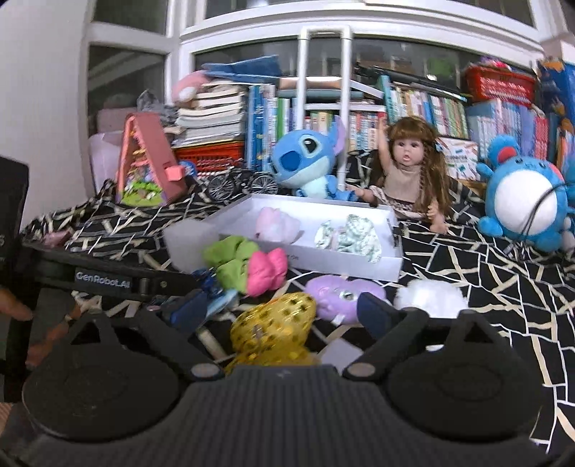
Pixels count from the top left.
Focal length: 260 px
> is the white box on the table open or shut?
The white box is open at the top.
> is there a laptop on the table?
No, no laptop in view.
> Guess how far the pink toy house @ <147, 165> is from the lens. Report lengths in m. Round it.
0.60
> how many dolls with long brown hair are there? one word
One
